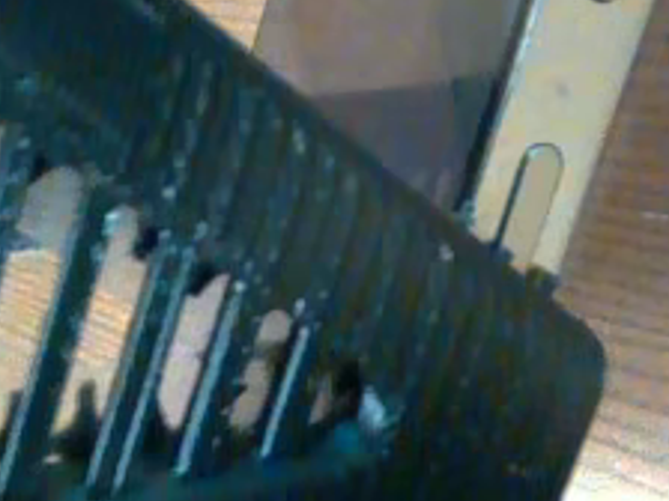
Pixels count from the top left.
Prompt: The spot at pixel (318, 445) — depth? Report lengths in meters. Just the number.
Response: 0.053

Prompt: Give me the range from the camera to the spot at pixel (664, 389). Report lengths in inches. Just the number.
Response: 7.6

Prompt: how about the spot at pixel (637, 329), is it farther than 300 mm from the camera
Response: No.

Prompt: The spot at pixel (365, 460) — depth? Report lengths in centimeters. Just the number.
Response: 5.4

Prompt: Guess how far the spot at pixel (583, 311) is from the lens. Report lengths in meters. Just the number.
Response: 0.203

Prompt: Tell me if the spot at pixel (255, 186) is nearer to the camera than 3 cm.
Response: No.

